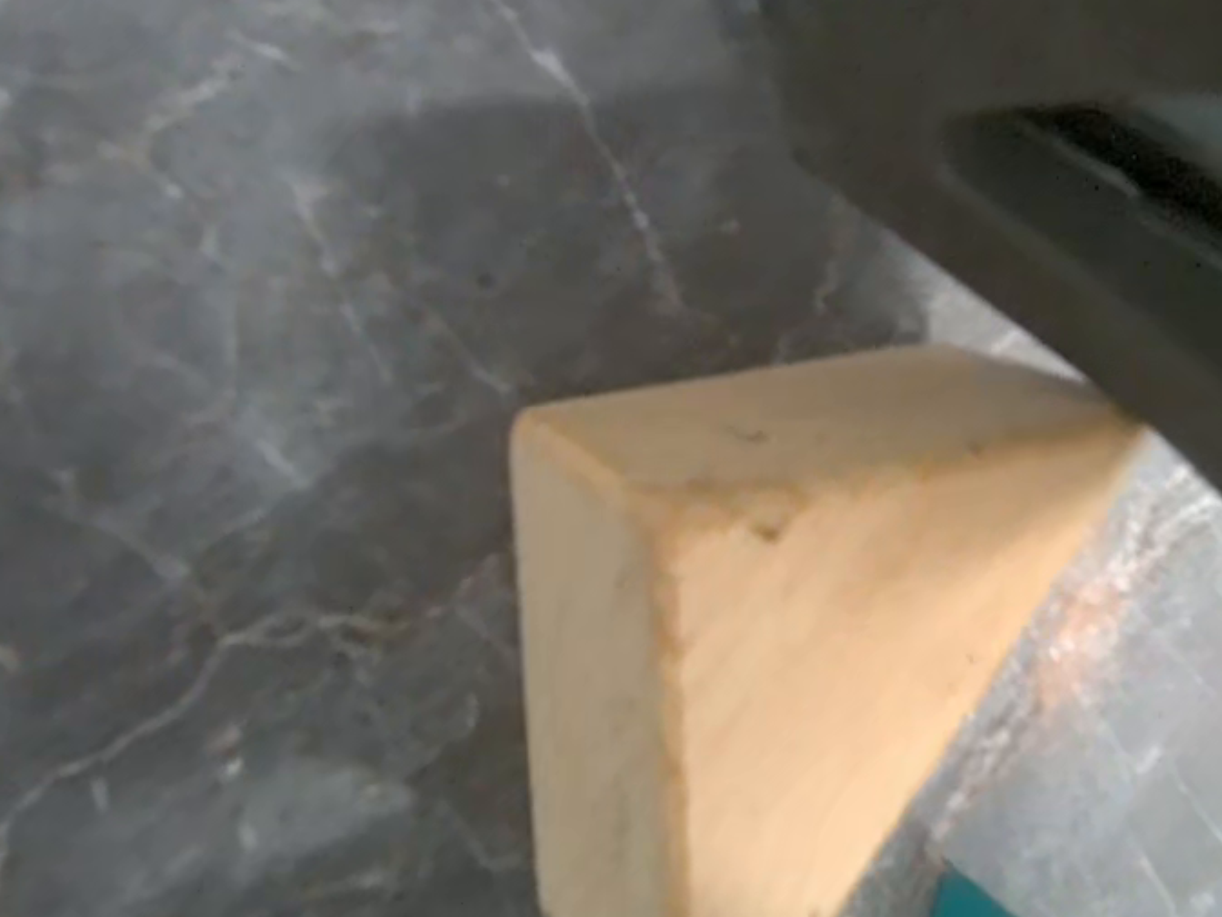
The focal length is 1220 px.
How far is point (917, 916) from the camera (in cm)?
12.8
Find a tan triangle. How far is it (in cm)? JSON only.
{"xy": [801, 545], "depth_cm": 7.8}
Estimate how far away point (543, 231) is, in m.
0.092
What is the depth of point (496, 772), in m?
0.099
